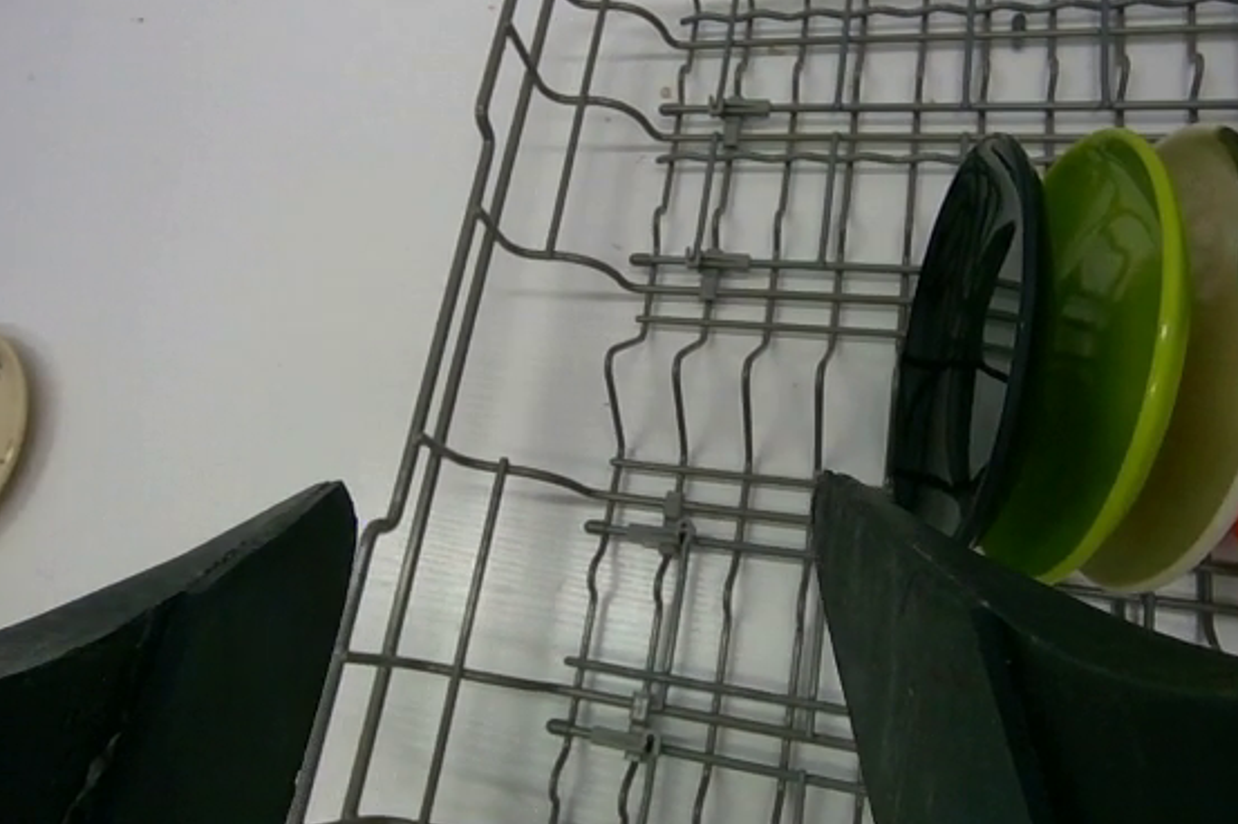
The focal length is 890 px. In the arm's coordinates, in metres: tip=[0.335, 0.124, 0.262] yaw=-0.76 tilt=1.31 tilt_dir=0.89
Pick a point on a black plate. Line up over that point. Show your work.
Black plate: pixel (963, 359)
Where the gripper would land: (763, 657)
Offset right in the picture ~ 0.083 m
Offset up in the picture ~ 0.082 m
Picture right, in the arm's axes = (cos(yaw), sin(yaw)) = (cos(-0.76), sin(-0.76)) = (0.725, -0.689)
Picture up, in the arm's axes = (-sin(yaw), cos(yaw)) = (0.689, 0.725)
Move = offset right * picture right + offset up * picture up = 0.083 * (0.725, -0.689) + 0.082 * (0.689, 0.725) = (0.117, 0.002) m
New position = tip + move = (0.335, 0.124) + (0.117, 0.002) = (0.452, 0.126) m
Length of the move = sqrt(0.117**2 + 0.002**2) = 0.117 m
Lined up already (within 0.02 m)? 0.117 >= 0.02, so no
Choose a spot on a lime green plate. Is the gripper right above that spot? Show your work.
Lime green plate: pixel (1104, 377)
Where the gripper would land: (763, 657)
Offset right in the picture ~ 0.113 m
Offset up in the picture ~ 0.054 m
Picture right, in the arm's axes = (cos(yaw), sin(yaw)) = (cos(-0.76), sin(-0.76)) = (0.725, -0.689)
Picture up, in the arm's axes = (-sin(yaw), cos(yaw)) = (0.689, 0.725)
Move = offset right * picture right + offset up * picture up = 0.113 * (0.725, -0.689) + 0.054 * (0.689, 0.725) = (0.119, -0.039) m
New position = tip + move = (0.335, 0.124) + (0.119, -0.039) = (0.454, 0.085) m
Length of the move = sqrt(0.119**2 + (-0.039)**2) = 0.125 m
Lined up (within 0.02 m)? 0.125 >= 0.02, so no
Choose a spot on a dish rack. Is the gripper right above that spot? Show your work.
Dish rack: pixel (755, 57)
Where the gripper would land: (763, 657)
Offset right in the picture ~ 0.021 m
Offset up in the picture ~ 0.293 m
Picture right, in the arm's axes = (cos(yaw), sin(yaw)) = (cos(-0.76), sin(-0.76)) = (0.725, -0.689)
Picture up, in the arm's axes = (-sin(yaw), cos(yaw)) = (0.689, 0.725)
Move = offset right * picture right + offset up * picture up = 0.021 * (0.725, -0.689) + 0.293 * (0.689, 0.725) = (0.217, 0.198) m
New position = tip + move = (0.335, 0.124) + (0.217, 0.198) = (0.552, 0.322) m
Length of the move = sqrt(0.217**2 + 0.198**2) = 0.294 m
Lined up (within 0.02 m)? 0.294 >= 0.02, so no
